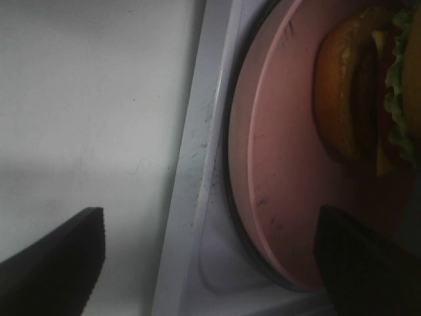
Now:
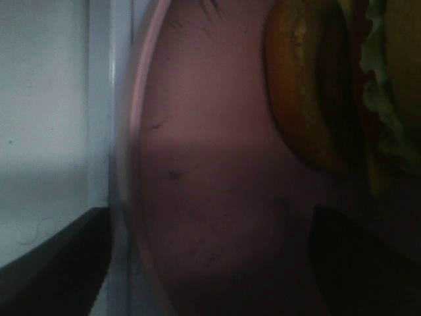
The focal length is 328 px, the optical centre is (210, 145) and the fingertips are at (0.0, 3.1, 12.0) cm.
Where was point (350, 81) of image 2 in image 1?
[373, 93]
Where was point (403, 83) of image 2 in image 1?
[410, 97]
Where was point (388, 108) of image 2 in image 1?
[398, 112]
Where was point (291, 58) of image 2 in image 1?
[337, 72]
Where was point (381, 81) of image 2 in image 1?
[397, 94]
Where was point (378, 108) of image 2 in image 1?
[392, 111]
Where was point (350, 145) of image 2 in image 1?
[365, 138]
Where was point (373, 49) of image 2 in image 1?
[394, 73]
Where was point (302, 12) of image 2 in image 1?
[349, 43]
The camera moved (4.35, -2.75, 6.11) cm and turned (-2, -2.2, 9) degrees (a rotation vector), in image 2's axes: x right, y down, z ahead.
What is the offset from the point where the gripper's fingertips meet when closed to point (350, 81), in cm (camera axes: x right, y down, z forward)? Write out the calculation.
Match in image 1: (373, 93)
Lens distortion: small
With the camera's turn undone = (373, 93) rotated by (2, 2.2, -9) degrees = (379, 53)
Parallax in x = 379 − 350 = 29 px
Pixels from centre = 379 − 210 = 169 px
Depth = (focal length × move right − pixels from centre × move ahead) / parallax = (328 × 4.35 − 169 × 6.11) / 29 = (1426.8 − 1032.59) / 29 = 394.21 / 29 = 13.6 cm
Right of the camera = (x − centre x) × depth / focal length = (350 − 210) × 13.6 / 328 = 5.8 cm
Down from the camera = (y − centre y) × depth / focal length = (81 − 145) × 13.6 / 328 = -2.7 cm
From the fingertips = (right, down, depth) − fingertips = (5.8, -2.7, 13.6) − (0.0, 3.1, 12.0) = (5.8, -5.8, 1.6) cm
Between the fingers? no
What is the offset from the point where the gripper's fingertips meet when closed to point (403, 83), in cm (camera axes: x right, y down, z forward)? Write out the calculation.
Match in image 1: (410, 97)
Lens distortion: small
With the camera's turn undone = (410, 97) rotated by (2, 2.2, -9) degrees = (418, 51)
Parallax in y = 51 − 83 = -32 px
Pixels from centre = 51 − 145 = -94 px
Depth = (focal length × move down − pixels from centre × move ahead) / parallax = (328 × (-2.75) − (-94) × 6.11) / (-32) = (-902 − (-574.34)) / (-32) = -327.66 / (-32) = 10.2 cm
Right of the camera = (x − centre x) × depth / focal length = (403 − 210) × 10.2 / 328 = 6.0 cm
Down from the camera = (y − centre y) × depth / focal length = (83 − 145) × 10.2 / 328 = -1.9 cm
From the fingertips = (right, down, depth) − fingertips = (6.0, -1.9, 10.2) − (0.0, 3.1, 12.0) = (6.0, -5.0, -1.8) cm
Between the fingers? no
